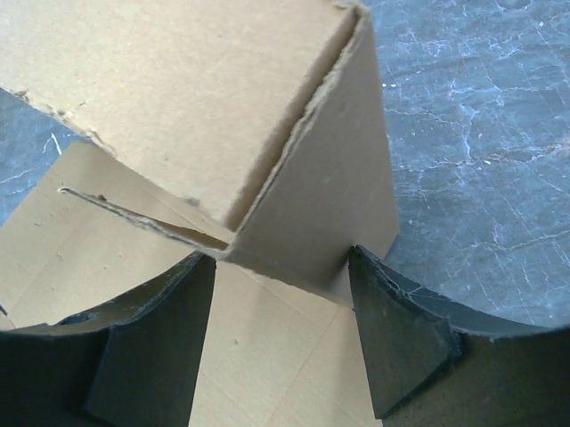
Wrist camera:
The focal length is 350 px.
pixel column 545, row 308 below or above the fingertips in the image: below
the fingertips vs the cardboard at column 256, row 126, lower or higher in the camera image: lower
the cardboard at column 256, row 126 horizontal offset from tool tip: 0.005 m to the left
